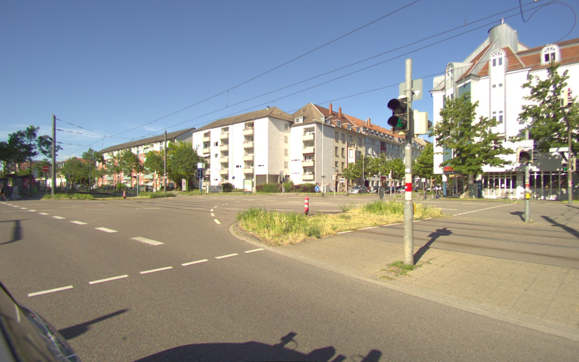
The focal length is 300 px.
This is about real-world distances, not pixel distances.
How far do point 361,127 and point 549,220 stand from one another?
6894 cm

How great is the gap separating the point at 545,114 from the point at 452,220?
26491 mm

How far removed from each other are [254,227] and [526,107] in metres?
33.5

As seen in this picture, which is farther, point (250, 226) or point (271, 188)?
point (271, 188)

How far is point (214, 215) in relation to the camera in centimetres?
1445

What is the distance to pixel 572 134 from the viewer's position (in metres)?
25.8

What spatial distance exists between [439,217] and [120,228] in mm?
12364

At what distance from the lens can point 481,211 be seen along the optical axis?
52.9 feet

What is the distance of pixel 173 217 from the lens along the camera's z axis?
528 inches

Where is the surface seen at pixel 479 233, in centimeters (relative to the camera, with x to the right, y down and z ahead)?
(561, 149, 870)

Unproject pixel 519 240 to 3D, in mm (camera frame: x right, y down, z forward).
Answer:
(5701, 1445, 7331)

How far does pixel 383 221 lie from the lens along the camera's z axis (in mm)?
10877

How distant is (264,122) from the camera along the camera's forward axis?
198 feet

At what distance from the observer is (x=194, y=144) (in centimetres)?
7717

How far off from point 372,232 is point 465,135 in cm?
2425

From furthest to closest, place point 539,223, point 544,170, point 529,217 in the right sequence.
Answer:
1. point 544,170
2. point 529,217
3. point 539,223

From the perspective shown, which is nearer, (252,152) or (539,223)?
(539,223)

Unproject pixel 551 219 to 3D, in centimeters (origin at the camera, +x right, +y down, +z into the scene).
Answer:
(1108, 161, 1251)

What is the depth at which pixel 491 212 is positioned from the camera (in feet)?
52.1

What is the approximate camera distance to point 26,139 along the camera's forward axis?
4004 cm

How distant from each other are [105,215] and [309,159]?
51.1 metres

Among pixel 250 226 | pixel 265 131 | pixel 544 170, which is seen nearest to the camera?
pixel 250 226

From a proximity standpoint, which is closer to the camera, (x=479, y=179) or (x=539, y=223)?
(x=539, y=223)
